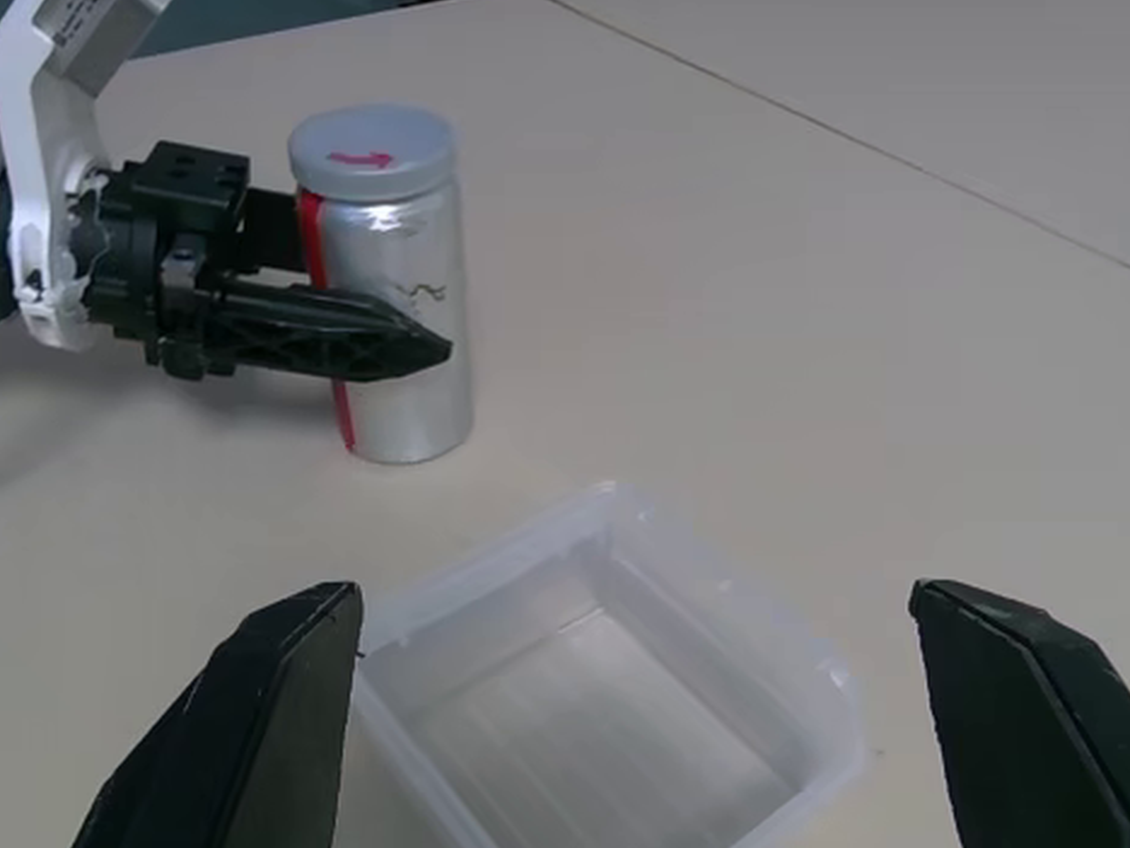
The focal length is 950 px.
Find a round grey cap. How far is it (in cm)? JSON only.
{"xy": [360, 150], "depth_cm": 30.4}
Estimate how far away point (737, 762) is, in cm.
27.8
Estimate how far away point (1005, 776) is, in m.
0.100
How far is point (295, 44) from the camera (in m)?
0.703
